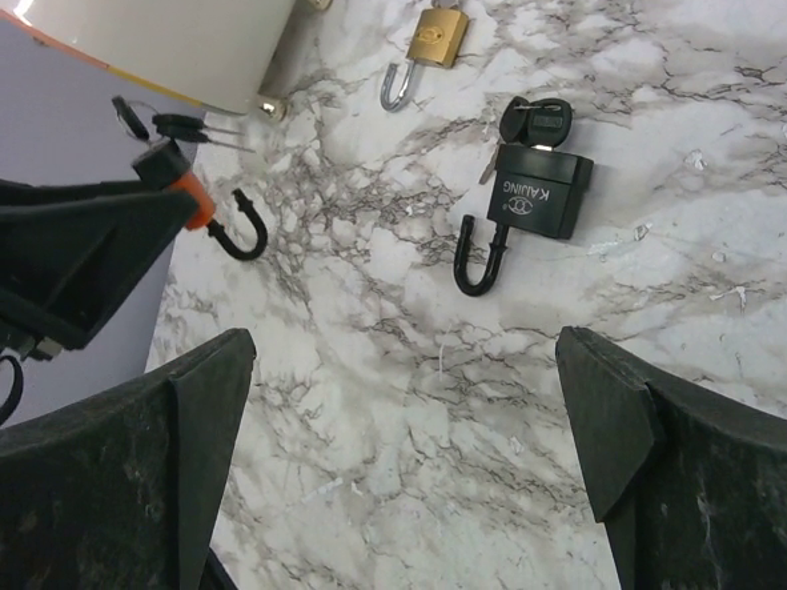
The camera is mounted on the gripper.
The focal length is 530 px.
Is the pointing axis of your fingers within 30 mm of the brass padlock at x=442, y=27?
no
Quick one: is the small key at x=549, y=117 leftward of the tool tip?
no
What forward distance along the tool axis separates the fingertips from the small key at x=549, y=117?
18.2 cm
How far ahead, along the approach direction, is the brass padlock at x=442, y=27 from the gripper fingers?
31.1 cm
